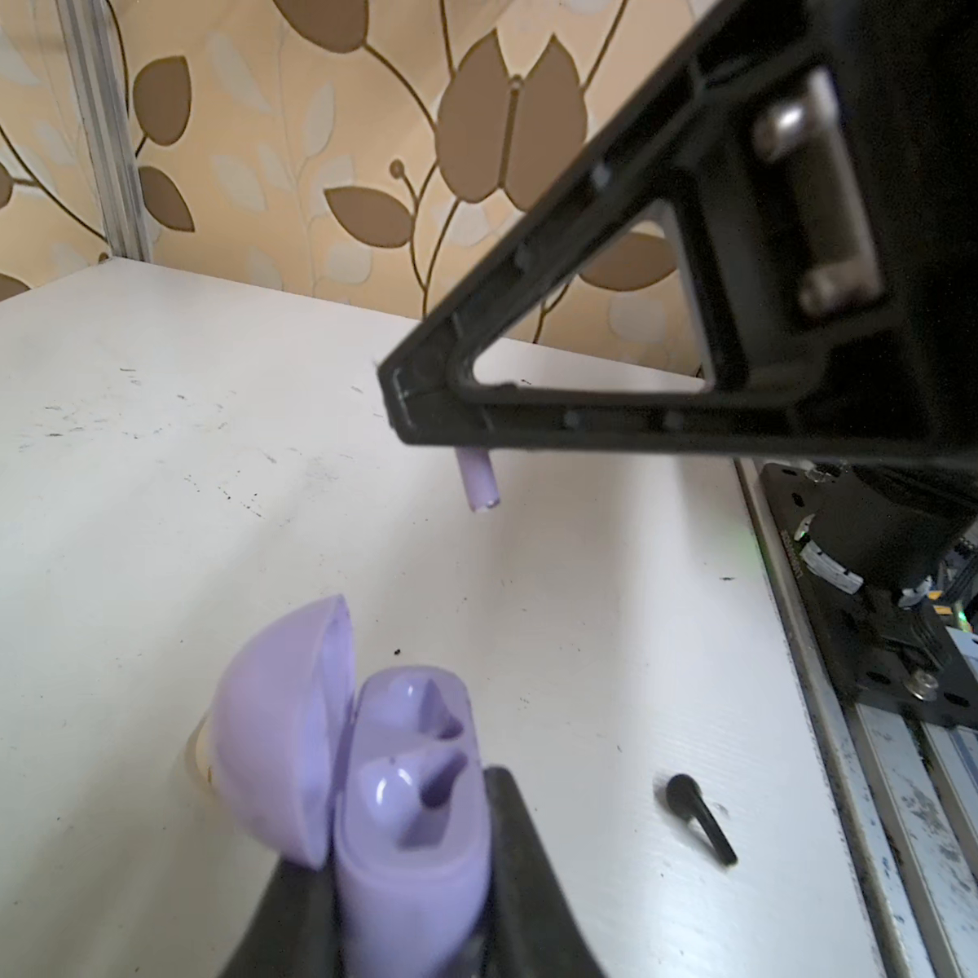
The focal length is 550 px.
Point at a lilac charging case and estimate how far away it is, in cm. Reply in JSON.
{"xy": [369, 772], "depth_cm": 7.5}
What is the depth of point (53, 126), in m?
0.587
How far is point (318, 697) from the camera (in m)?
0.078
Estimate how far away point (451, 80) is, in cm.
53.0
